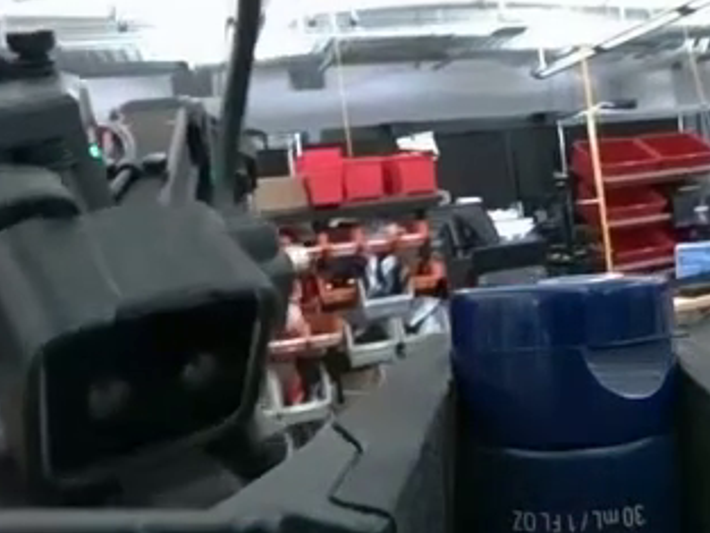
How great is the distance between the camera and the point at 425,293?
88.52 inches

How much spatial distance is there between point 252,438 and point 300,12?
15.786 ft

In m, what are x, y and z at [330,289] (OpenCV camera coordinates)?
(-0.062, 0.064, 2.180)

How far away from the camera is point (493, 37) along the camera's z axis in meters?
5.008

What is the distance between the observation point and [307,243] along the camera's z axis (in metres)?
2.184

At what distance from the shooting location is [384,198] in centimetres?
222.0

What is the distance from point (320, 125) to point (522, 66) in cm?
152.0

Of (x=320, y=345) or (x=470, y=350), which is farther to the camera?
(x=320, y=345)

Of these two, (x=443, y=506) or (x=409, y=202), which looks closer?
(x=443, y=506)

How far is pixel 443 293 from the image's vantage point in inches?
90.24

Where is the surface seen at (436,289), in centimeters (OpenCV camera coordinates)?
(26.0, 7.0, 228.0)

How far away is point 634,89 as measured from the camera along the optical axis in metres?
5.155

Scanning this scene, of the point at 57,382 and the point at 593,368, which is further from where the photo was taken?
the point at 57,382

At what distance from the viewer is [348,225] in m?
2.209

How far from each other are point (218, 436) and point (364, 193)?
6.730ft

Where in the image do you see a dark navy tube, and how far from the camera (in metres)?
(561,438), 0.082 metres

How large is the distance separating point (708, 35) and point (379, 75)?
2.485 m

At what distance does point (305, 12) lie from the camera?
4.694 meters
